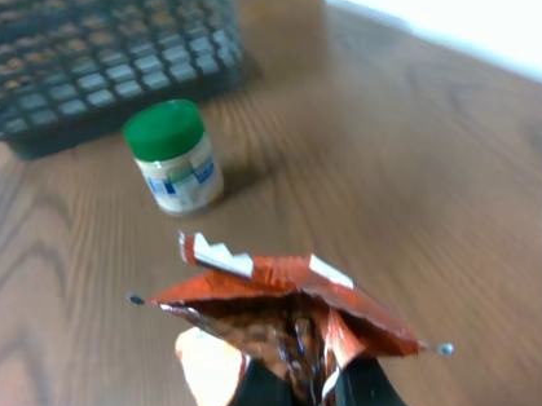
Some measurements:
In the image, which direction should the packet near x=282, y=307 be nudged to increase its distance from the green-lidded jar, left or right? -> right
Which way, right or left, should the grey basket near x=61, y=45 be pushed, as seen from the camera, to bring it to the middle of the picture? -> right
After trading the spots of the green-lidded jar and the packet near x=282, y=307, which way would the packet near x=282, y=307 have moved in the picture, right or left? -> left
Starting a slow upward pan at the bottom of the picture, which would a viewer see before the other: the packet near x=282, y=307 or the green-lidded jar? -> the packet
